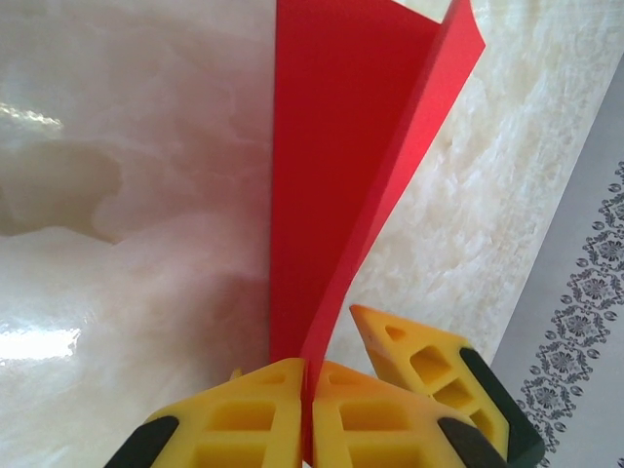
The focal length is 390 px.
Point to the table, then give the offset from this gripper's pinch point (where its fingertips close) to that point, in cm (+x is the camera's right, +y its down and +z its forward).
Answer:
(39, 341), offset (-7.8, -0.4, 1.7)

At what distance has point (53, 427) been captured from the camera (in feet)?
0.400

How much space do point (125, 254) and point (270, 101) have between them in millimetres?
73

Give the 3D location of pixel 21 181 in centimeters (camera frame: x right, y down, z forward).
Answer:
(-7.1, -1.4, 9.6)

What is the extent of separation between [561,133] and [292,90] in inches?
15.93

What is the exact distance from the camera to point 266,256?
16.4 cm

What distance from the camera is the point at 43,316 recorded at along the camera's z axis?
0.109 meters

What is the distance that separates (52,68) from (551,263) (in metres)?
0.659

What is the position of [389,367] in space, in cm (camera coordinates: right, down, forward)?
(2.6, 4.1, 12.0)

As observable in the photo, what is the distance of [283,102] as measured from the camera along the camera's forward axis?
142mm

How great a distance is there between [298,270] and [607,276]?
565 millimetres

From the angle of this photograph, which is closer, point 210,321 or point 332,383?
point 332,383

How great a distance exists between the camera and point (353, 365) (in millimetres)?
251

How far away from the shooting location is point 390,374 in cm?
12.3

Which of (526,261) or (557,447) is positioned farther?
(557,447)

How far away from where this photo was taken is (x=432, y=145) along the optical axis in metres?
0.231

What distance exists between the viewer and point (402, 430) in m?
0.062

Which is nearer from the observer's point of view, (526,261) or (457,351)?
(457,351)
